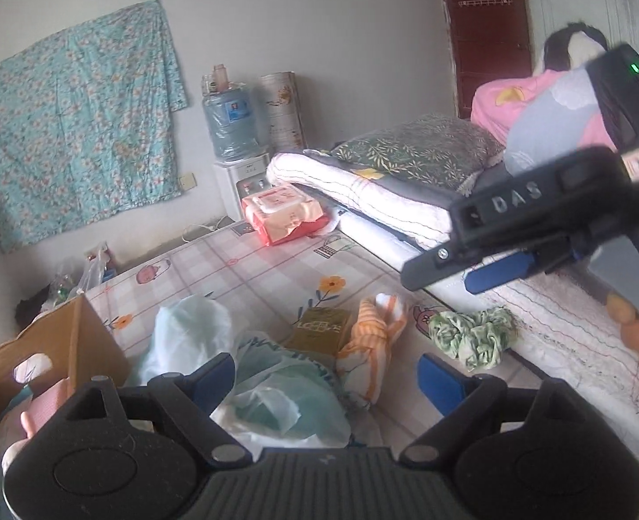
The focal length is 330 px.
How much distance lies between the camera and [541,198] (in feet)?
0.353

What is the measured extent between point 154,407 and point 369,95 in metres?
2.474

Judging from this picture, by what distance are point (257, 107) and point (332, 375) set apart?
1.821 meters

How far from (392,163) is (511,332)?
0.384 metres

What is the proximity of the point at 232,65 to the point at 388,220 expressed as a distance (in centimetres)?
170.5

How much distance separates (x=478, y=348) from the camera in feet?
0.883

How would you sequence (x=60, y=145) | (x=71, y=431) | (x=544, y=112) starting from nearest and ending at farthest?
(x=71, y=431) → (x=544, y=112) → (x=60, y=145)

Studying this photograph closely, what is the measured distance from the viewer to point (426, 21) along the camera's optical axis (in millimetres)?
2137

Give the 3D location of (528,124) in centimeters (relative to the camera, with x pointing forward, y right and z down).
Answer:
(47.1, 37.4, -25.2)

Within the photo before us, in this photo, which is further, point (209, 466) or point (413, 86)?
point (413, 86)

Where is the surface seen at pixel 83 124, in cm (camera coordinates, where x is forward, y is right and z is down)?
(133.1, -127.5, -75.5)

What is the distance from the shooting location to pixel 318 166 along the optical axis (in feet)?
1.980

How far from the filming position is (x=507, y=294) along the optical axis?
12.25 inches

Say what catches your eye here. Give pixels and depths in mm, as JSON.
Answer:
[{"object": "crumpled green-and-white cloth", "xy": [470, 332], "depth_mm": 290}, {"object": "gold box", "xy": [321, 330], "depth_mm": 334}, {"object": "folded white blanket", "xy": [367, 191], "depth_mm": 511}, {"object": "cardboard box", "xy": [59, 354], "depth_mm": 324}, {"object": "checked flowered sheet", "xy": [252, 271], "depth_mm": 514}, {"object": "pale green plastic bag", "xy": [279, 399], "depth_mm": 213}]

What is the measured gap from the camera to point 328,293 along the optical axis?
0.432 metres

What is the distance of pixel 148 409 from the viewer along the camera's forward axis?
0.074 metres

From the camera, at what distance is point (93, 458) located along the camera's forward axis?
48 mm

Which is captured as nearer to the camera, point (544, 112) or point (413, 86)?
point (544, 112)
